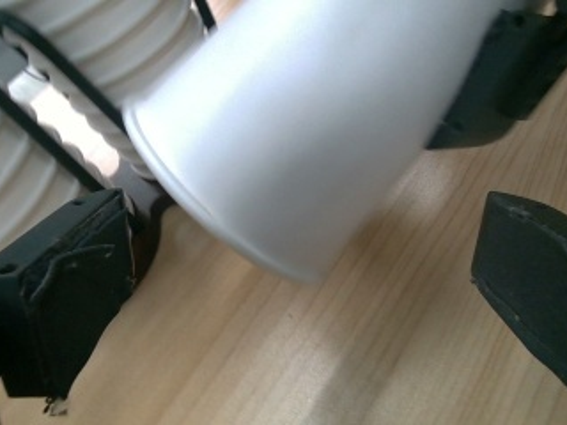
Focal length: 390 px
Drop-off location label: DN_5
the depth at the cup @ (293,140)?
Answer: In this image, the depth of the cup @ (293,140) is roughly 9.1 centimetres.
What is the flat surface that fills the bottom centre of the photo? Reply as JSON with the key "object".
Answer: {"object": "wooden table"}
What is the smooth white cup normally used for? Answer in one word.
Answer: Drinking
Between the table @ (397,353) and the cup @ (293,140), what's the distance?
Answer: As the crow flies, the table @ (397,353) to the cup @ (293,140) is 10.6 centimetres.
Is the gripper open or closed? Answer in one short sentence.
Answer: The gripper is open.
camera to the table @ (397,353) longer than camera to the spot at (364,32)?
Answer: Yes
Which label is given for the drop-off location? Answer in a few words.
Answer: DN_5
